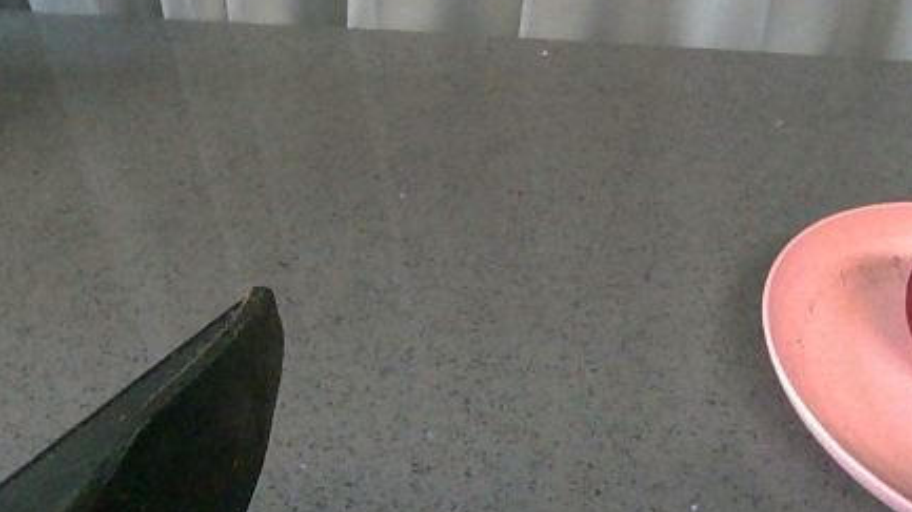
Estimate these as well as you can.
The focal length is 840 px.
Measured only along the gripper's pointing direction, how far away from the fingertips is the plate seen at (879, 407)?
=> about 0.196 metres
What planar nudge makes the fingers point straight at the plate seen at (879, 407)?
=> right: 0.151 metres, down: 0.227 metres
